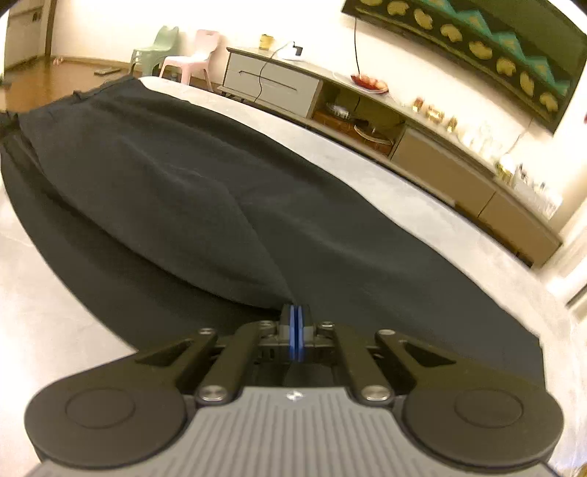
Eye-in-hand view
<question>Point to the pink chair.</question>
<answer>(194, 59)</answer>
<question>Is the green chair more in the foreground than the point at (304, 136)?</question>
<answer>no</answer>
<question>Where in the image do you see a long low cabinet, and how far from the camera (in feet)?</question>
<answer>(278, 86), 4.4ft</answer>
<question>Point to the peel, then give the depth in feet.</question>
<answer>This photo doesn't show any peel.</answer>
<question>How far from the camera would you say the point at (388, 37) is, in feet?</question>
<answer>Somewhere near 4.0ft.</answer>
